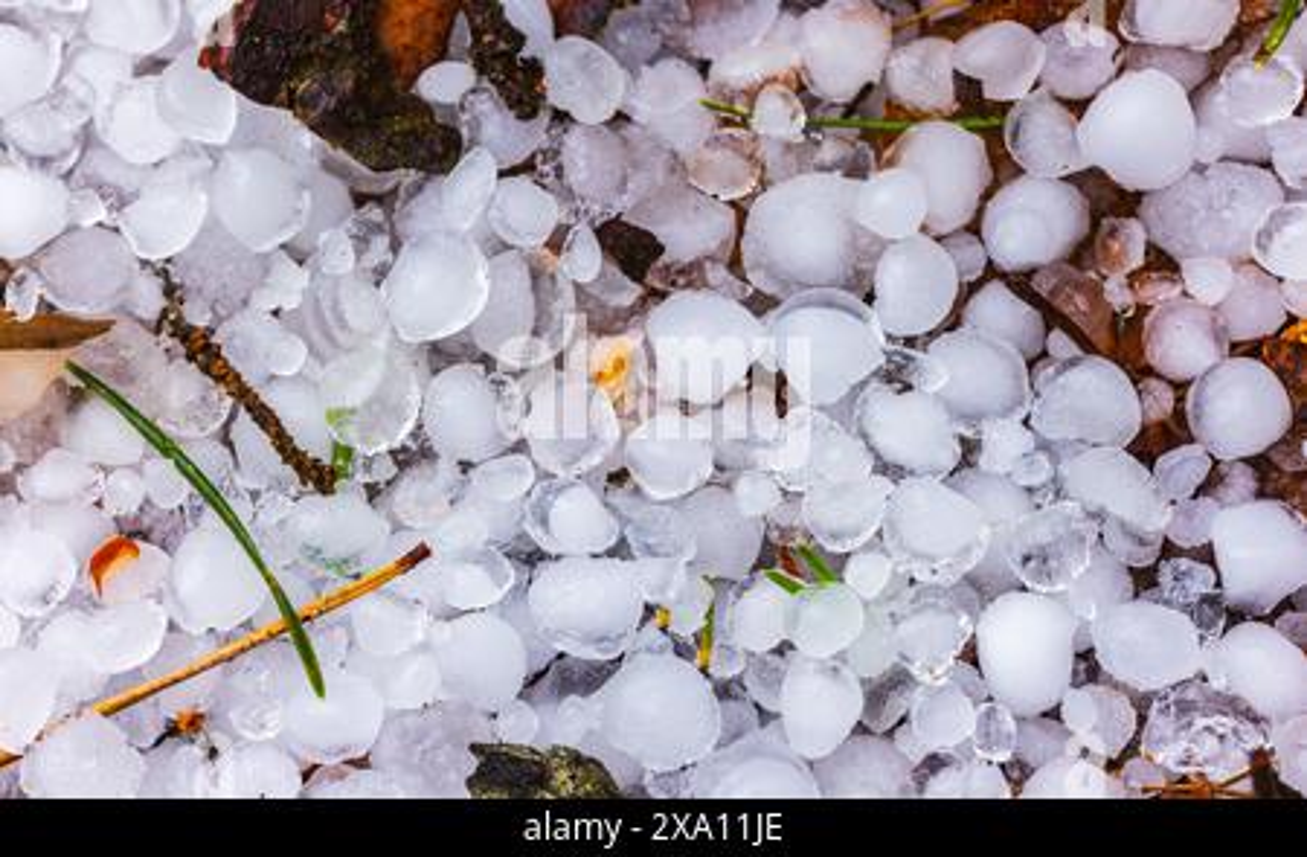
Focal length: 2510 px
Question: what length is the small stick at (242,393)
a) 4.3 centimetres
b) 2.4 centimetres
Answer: b

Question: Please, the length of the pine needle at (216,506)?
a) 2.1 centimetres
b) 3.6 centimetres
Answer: b

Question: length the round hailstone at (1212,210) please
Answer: 1.2 centimetres.

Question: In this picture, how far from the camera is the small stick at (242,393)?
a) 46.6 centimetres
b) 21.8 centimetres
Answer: b

